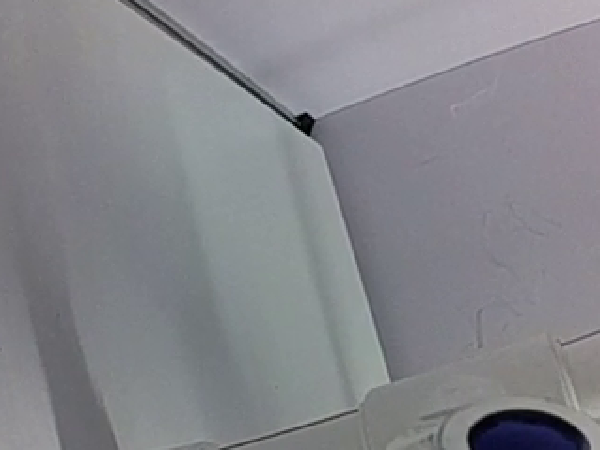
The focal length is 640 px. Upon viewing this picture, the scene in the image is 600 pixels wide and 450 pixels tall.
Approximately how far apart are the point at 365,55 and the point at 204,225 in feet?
1.148

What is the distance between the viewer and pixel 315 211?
63.8cm

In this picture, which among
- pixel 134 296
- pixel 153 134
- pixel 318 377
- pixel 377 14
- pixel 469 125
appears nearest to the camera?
pixel 134 296

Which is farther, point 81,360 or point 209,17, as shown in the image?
point 209,17

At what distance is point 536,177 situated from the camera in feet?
2.291

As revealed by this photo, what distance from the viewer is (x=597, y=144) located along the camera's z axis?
26.78 inches

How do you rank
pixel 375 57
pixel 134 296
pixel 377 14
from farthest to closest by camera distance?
pixel 375 57, pixel 377 14, pixel 134 296

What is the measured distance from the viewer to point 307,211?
2.007ft

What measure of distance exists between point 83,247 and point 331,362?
0.302 meters

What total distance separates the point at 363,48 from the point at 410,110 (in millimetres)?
138

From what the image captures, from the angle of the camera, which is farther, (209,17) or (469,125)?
(469,125)

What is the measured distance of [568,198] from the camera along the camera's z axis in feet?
2.240

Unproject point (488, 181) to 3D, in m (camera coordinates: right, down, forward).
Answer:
(0.216, -0.051, 0.717)

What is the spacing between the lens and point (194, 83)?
1.504ft

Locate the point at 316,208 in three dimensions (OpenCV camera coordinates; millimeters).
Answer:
(17, -17, 654)

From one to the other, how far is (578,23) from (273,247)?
48.7cm

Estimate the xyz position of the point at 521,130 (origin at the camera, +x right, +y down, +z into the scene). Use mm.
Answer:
(257, -112, 711)

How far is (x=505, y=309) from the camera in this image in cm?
68.9

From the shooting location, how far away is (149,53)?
15.84 inches

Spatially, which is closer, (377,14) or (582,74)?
(377,14)

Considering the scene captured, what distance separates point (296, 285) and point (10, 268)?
30.9 centimetres

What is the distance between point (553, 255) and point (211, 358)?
0.472 meters

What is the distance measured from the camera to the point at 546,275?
2.230ft
